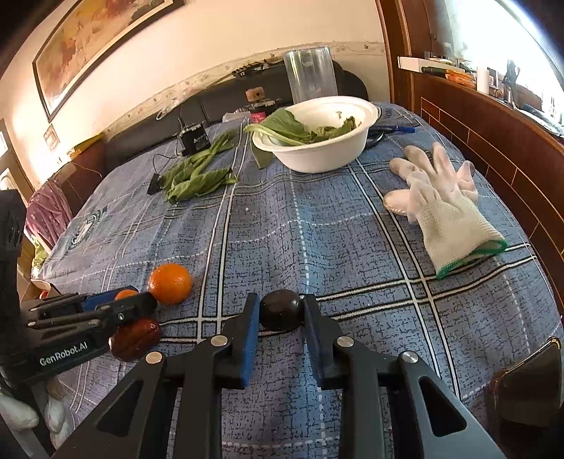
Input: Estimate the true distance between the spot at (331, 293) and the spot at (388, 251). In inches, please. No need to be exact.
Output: 2 inches
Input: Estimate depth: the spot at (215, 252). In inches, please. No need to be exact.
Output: 7 inches
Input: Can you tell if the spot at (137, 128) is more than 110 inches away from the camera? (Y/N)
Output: N
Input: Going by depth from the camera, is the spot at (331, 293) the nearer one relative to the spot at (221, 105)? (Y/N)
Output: Y
